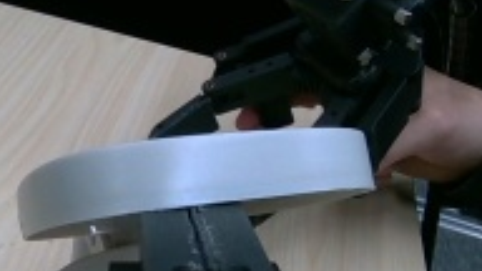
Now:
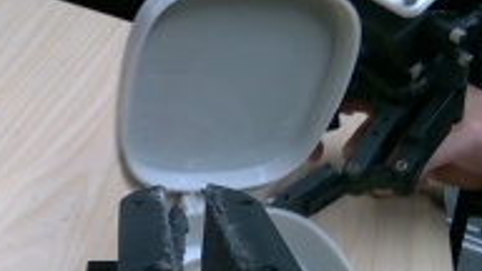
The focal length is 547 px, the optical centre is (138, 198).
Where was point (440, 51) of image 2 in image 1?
[388, 35]
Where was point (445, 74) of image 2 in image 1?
[396, 59]
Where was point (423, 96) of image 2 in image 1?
[374, 85]
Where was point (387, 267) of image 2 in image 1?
[356, 265]
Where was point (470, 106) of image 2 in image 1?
[429, 93]
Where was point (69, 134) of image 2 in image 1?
[5, 148]
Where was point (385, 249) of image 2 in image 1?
[352, 253]
